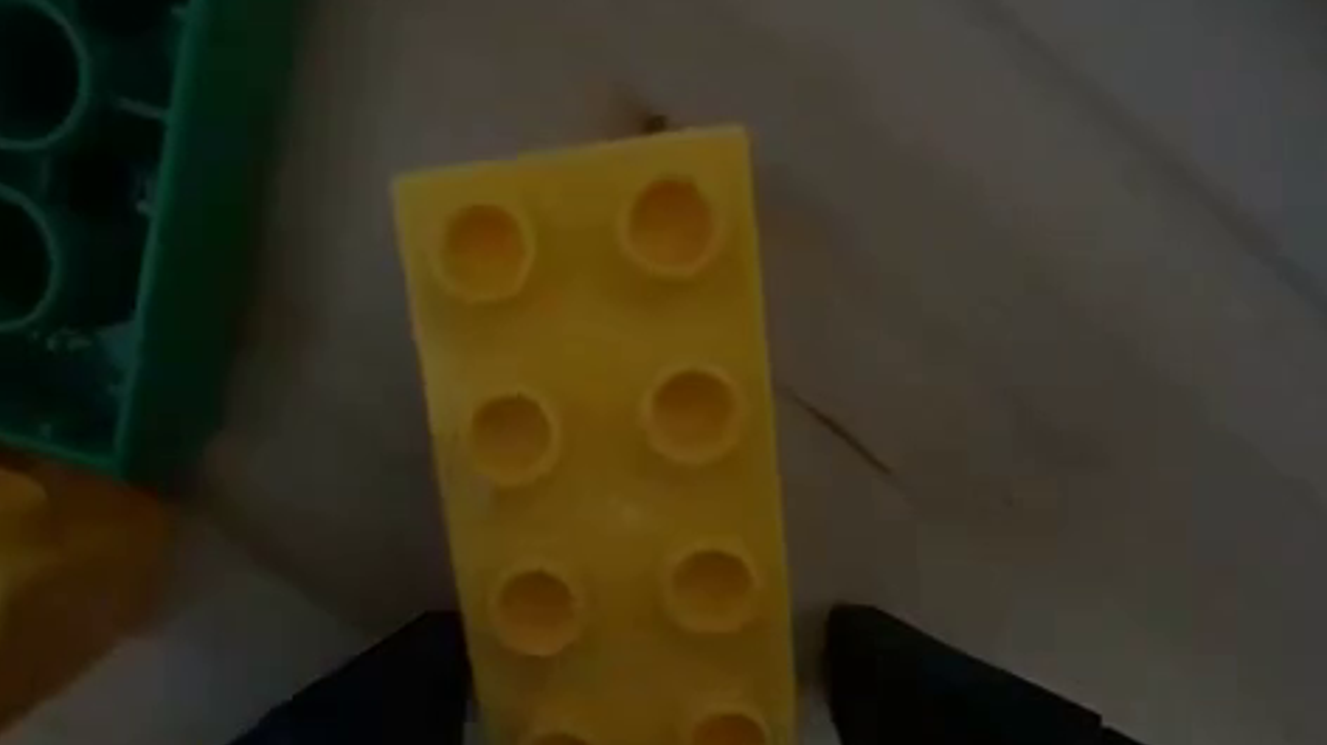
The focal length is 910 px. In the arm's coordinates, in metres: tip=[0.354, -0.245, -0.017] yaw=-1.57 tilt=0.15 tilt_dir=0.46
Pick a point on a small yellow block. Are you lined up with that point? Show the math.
Small yellow block: pixel (577, 251)
Where the gripper would land: (657, 647)
Gap right in the picture ≈ -0.009 m
Gap up in the picture ≈ 0.045 m
Picture right, in the arm's axes = (cos(yaw), sin(yaw)) = (cos(-1.57), sin(-1.57)) = (0.001, -1.000)
Picture up, in the arm's axes = (-sin(yaw), cos(yaw)) = (1.000, 0.001)
Move = gap right × picture right + gap up × picture up = -0.009 × (0.001, -1.000) + 0.045 × (1.000, 0.001) = (0.045, 0.009) m
New position = tip + move = (0.354, -0.245) + (0.045, 0.009) = (0.399, -0.236) m
Distance to move = √(0.045² + 0.009²) = 0.046 m
Lined up (within 0.02 m)? 0.046 ≥ 0.02, so no
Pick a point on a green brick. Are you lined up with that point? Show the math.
Green brick: pixel (46, 111)
Where the gripper would land: (657, 647)
Gap right in the picture ≈ -0.053 m
Gap up in the picture ≈ 0.056 m
Picture right, in the arm's axes = (cos(yaw), sin(yaw)) = (cos(-1.57), sin(-1.57)) = (0.001, -1.000)
Picture up, in the arm's axes = (-sin(yaw), cos(yaw)) = (1.000, 0.001)
Move = gap right × picture right + gap up × picture up = -0.053 × (0.001, -1.000) + 0.056 × (1.000, 0.001) = (0.056, 0.053) m
New position = tip + move = (0.354, -0.245) + (0.056, 0.053) = (0.410, -0.192) m
Distance to move = √(0.056² + 0.053²) = 0.077 m
Lined up (within 0.02 m)? 0.077 ≥ 0.02, so no
